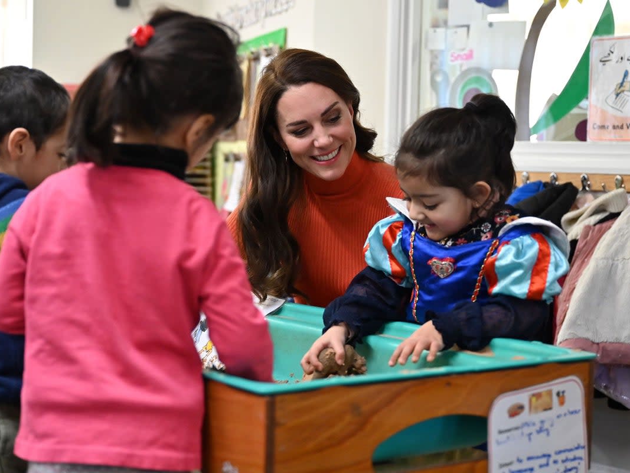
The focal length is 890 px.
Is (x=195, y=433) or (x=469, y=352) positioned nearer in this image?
(x=195, y=433)

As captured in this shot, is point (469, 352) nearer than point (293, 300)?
Yes

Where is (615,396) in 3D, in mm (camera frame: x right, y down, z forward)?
(725, 385, 2155)

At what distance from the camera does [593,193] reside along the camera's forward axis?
8.30 ft

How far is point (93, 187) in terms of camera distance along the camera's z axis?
106 centimetres

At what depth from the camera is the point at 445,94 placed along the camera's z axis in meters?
3.15

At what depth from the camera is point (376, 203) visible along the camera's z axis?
2.14 m

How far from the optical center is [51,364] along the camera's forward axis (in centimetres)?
103

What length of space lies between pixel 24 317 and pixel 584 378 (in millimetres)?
756

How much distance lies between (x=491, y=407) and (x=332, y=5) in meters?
2.41

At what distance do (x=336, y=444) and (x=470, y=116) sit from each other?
71 centimetres

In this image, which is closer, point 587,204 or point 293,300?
point 293,300

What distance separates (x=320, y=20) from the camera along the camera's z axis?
332cm

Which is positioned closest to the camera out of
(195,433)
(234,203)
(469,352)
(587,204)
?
(195,433)

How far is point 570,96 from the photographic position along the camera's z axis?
2.71 metres

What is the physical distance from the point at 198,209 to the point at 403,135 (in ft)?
1.94

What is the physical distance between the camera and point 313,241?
2119 millimetres

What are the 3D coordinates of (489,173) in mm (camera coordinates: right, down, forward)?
(294, -106, 1509)

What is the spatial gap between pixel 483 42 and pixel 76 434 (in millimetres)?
2334

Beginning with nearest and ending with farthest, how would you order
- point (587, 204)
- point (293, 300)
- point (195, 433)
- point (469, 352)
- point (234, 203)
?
point (195, 433) → point (469, 352) → point (293, 300) → point (587, 204) → point (234, 203)

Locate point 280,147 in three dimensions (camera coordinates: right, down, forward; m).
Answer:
(-0.08, -0.21, 2.10)

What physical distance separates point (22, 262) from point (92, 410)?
0.21 metres

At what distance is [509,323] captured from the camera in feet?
4.56
